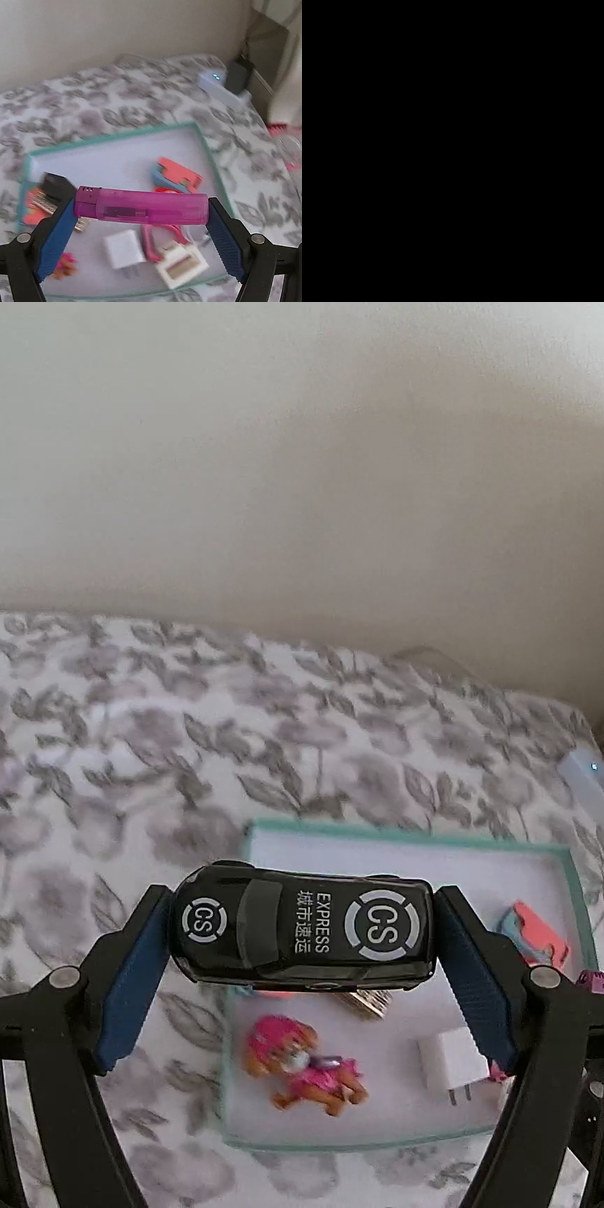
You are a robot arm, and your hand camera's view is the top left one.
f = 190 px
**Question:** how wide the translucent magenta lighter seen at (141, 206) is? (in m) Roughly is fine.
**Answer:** 0.02 meters

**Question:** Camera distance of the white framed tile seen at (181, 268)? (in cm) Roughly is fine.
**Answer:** 18 centimeters

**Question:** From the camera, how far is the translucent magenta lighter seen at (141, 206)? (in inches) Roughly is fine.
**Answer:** 4 inches

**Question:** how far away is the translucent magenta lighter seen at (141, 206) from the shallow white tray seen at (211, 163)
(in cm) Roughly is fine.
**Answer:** 19 centimeters

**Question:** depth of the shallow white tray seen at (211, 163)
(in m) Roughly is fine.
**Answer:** 0.27 meters

